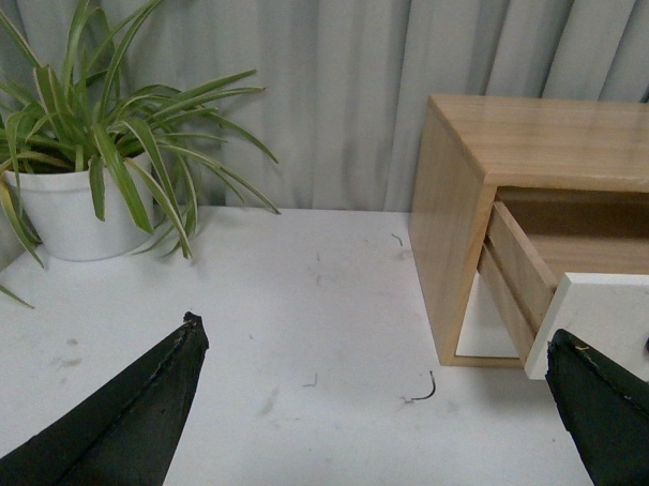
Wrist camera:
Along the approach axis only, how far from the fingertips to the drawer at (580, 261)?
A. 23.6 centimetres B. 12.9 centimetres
A
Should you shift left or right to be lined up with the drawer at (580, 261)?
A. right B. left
A
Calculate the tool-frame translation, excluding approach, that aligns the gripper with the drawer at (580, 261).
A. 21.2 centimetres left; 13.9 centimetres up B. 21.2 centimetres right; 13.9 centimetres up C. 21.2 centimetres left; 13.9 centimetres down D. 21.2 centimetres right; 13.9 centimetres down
D
